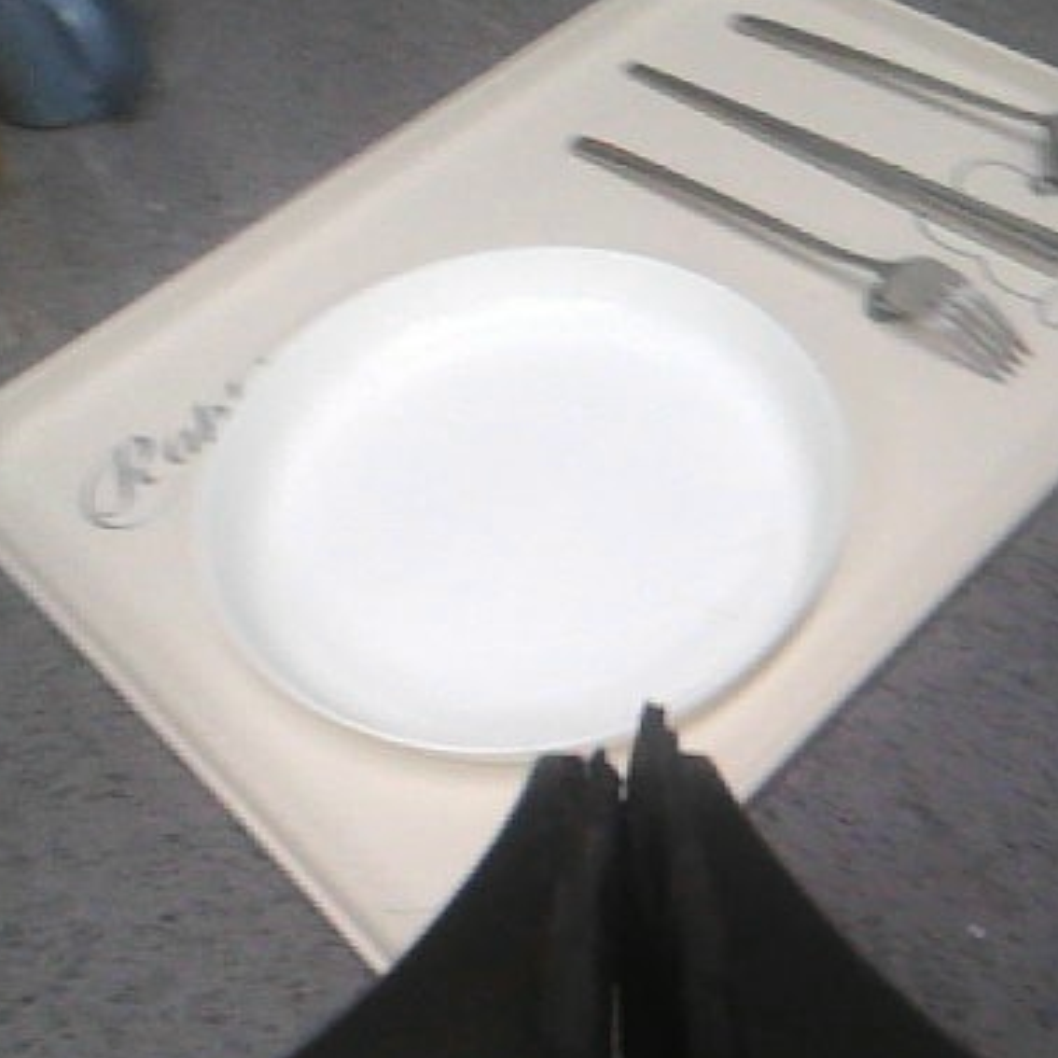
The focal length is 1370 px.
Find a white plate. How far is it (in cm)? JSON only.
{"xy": [524, 502], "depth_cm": 40.2}
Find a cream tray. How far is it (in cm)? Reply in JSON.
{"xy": [71, 468], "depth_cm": 42.7}
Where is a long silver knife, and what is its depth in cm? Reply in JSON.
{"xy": [1034, 244], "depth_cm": 45.1}
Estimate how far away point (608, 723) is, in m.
0.352
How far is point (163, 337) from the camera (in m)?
0.459
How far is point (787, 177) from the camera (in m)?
0.486
